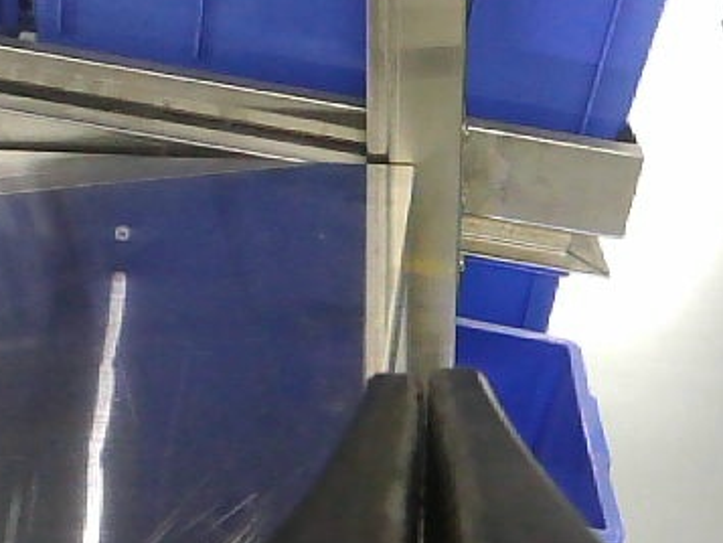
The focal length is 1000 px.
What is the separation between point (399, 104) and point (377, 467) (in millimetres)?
570

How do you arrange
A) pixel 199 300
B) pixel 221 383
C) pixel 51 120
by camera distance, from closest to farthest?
1. pixel 221 383
2. pixel 199 300
3. pixel 51 120

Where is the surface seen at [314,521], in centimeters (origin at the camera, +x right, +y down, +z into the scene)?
(-0.4, 2.1, 8.5)

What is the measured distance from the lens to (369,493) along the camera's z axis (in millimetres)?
89

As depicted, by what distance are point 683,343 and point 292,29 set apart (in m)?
1.432

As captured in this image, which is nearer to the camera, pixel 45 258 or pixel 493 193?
pixel 45 258

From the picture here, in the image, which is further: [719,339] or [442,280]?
[719,339]

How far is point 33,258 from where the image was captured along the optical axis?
1.742 feet

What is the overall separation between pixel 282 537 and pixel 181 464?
0.311 metres

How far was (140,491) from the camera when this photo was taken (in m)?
0.369

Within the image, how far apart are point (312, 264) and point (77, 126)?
247mm

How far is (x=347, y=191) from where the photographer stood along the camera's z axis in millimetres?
625

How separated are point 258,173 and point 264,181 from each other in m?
0.012

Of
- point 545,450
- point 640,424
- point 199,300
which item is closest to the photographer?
point 199,300

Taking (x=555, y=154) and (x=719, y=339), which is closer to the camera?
(x=555, y=154)

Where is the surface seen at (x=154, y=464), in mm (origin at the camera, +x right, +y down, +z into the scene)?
(-76, 71, 382)

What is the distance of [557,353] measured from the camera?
1232 mm

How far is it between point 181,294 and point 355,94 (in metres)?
0.292

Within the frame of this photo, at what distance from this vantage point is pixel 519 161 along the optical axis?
2.341 feet

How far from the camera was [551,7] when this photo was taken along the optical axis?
70.0cm

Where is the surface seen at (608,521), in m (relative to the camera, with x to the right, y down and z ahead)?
(0.237, 0.239, 0.970)

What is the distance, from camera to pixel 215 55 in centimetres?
73.9

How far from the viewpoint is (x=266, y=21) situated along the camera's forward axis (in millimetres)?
722
